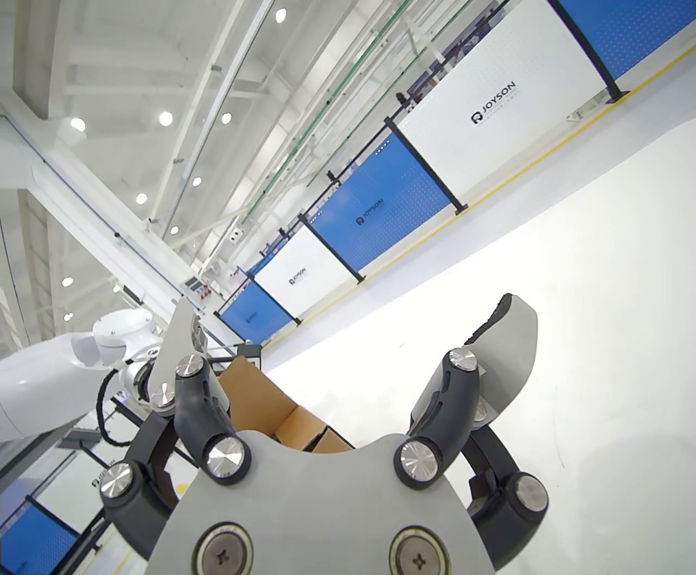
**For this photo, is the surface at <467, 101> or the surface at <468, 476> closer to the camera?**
surface at <468, 476>

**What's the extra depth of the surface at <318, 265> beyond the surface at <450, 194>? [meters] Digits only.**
0.85

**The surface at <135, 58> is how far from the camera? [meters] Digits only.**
2.87

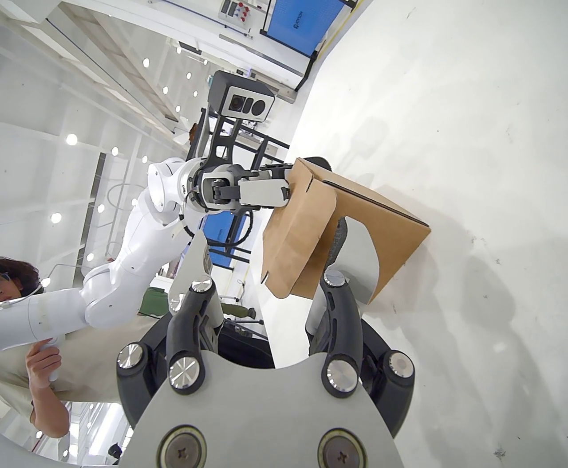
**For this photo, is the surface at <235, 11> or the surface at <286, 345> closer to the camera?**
surface at <286, 345>

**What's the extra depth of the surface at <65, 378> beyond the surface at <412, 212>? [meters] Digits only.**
0.43

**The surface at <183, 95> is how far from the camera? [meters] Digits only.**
4.49

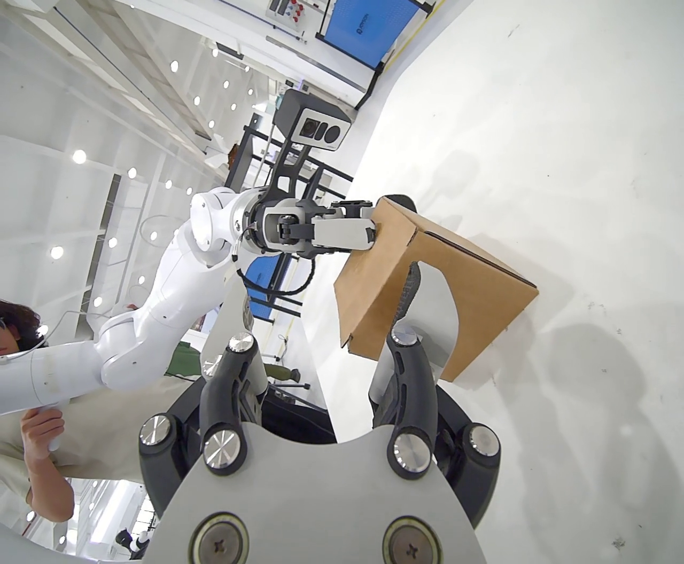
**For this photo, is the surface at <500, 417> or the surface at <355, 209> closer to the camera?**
surface at <500, 417>

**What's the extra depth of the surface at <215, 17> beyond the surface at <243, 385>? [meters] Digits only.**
2.41

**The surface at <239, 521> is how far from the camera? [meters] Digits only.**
0.05

